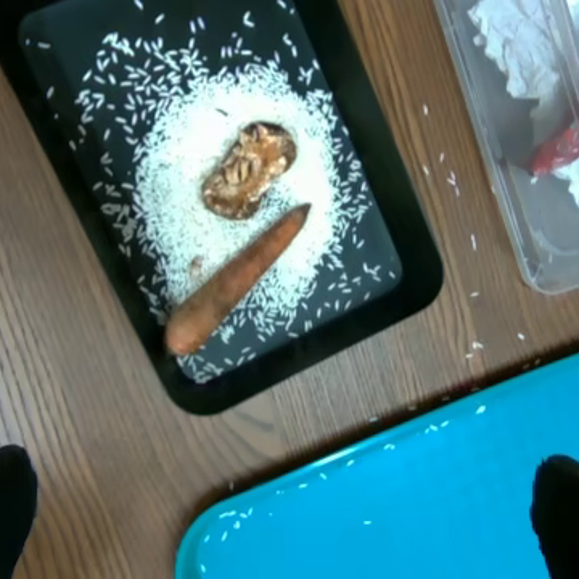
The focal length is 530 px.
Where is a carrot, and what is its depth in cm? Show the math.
Pixel: (205, 311)
Edges: (168, 348), (309, 207)
Size in the image = sqrt((309 - 168)^2 + (348 - 207)^2) = 199 px
Physical size: about 12.5 cm
Distance = focal length * physical size / size in the image = 530 * 12.5 / 199 = 33.3 cm
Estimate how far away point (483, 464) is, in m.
0.39
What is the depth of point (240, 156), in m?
0.32
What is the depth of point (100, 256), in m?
0.32
